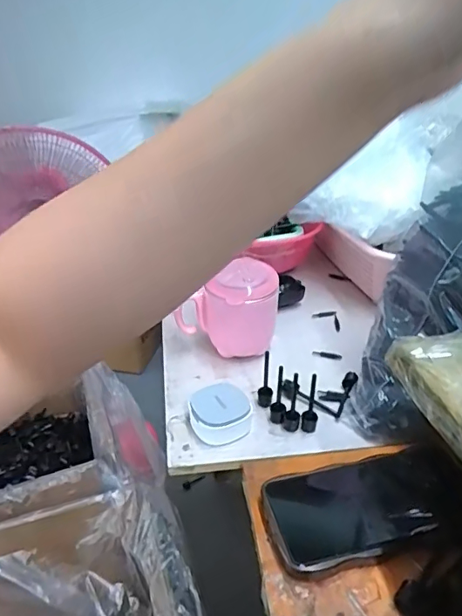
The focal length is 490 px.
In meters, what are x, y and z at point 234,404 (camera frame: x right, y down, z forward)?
(0.003, 0.088, 0.446)

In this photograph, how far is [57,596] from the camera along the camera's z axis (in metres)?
0.67

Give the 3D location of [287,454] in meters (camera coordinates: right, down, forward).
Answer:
(0.050, 0.130, 0.436)

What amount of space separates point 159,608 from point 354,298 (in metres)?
0.45

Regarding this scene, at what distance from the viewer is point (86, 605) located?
683mm

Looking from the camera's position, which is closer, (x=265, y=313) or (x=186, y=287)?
(x=186, y=287)

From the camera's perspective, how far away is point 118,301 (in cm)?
22.4

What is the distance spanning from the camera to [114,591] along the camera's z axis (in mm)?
705

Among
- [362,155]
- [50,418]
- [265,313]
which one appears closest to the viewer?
[265,313]

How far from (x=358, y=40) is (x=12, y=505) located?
2.473 feet

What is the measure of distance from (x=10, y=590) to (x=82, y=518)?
136mm

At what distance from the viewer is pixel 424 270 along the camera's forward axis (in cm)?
39.4

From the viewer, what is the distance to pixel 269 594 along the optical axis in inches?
12.93

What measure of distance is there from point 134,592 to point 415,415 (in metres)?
0.54

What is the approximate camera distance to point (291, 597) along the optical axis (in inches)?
12.87

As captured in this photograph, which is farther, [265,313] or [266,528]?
[265,313]

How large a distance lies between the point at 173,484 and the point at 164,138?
1.18 m

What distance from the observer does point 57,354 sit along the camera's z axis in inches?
8.96

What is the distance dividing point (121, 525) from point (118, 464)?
0.350 feet

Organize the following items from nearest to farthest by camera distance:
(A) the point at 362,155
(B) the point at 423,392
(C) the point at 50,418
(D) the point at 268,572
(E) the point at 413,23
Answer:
1. (E) the point at 413,23
2. (B) the point at 423,392
3. (D) the point at 268,572
4. (A) the point at 362,155
5. (C) the point at 50,418

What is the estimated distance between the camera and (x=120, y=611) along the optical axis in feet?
2.29

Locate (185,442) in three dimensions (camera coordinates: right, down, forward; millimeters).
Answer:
(-42, 122, 444)

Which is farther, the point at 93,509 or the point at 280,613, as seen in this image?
the point at 93,509
